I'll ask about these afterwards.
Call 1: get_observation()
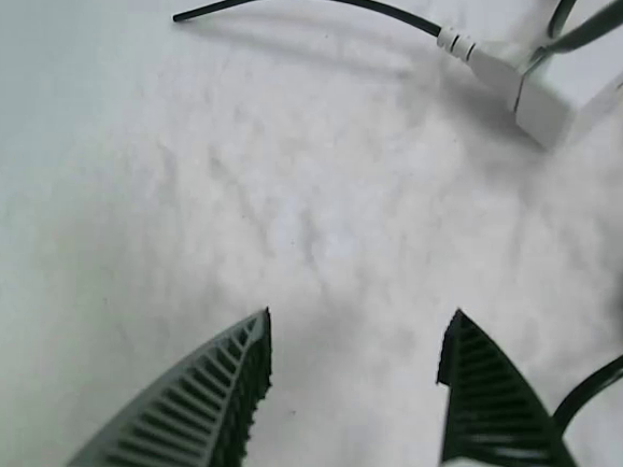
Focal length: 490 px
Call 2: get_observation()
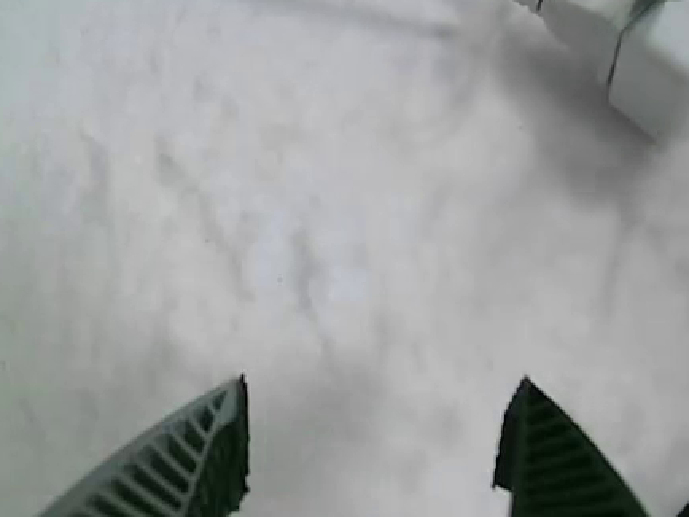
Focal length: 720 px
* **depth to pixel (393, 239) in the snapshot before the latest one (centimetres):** 16.1
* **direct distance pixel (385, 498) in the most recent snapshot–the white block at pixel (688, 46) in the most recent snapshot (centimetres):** 10.5
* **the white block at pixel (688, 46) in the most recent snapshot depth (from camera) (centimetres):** 13.9
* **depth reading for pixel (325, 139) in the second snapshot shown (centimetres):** 17.3
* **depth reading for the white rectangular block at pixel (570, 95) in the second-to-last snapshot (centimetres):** 13.5
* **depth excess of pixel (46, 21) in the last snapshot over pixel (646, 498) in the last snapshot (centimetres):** 4.4
